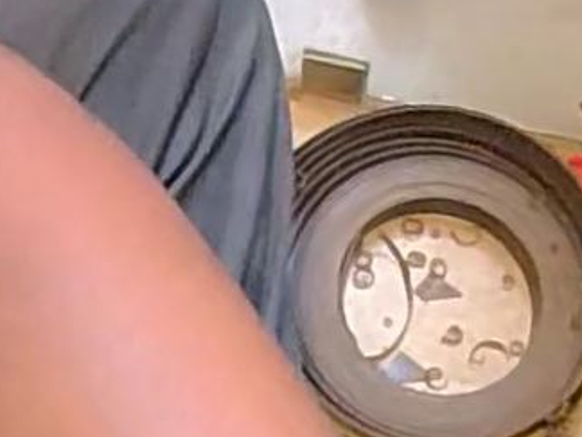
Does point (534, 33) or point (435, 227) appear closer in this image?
point (435, 227)

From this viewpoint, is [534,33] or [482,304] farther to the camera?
[534,33]

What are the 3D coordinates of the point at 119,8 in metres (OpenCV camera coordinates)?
(-0.066, -0.082, 0.442)

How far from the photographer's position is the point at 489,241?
766 mm

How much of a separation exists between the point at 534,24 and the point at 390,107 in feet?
0.51

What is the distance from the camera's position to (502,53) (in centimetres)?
83.0

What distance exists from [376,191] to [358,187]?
12mm

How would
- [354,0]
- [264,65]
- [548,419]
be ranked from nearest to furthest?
[264,65] → [548,419] → [354,0]

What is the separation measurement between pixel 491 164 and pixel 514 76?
105 millimetres

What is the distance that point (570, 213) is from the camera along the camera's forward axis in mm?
738

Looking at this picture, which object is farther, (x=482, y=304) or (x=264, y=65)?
(x=482, y=304)

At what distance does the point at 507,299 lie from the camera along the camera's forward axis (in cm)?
75.7

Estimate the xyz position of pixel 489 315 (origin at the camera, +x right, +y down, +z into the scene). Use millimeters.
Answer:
(132, 64, 749)

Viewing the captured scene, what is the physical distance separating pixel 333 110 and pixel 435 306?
0.15m

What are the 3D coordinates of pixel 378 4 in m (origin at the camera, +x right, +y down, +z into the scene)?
(0.065, -0.160, 0.843)

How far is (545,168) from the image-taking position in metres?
0.75

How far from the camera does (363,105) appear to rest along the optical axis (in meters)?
0.78

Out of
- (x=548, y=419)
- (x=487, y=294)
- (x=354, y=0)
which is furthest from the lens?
(x=354, y=0)

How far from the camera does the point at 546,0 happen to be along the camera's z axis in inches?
33.84

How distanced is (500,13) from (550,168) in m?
0.16

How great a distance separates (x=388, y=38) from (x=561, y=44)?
0.13m

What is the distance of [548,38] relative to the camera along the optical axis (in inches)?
33.27

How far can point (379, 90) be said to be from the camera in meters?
0.80
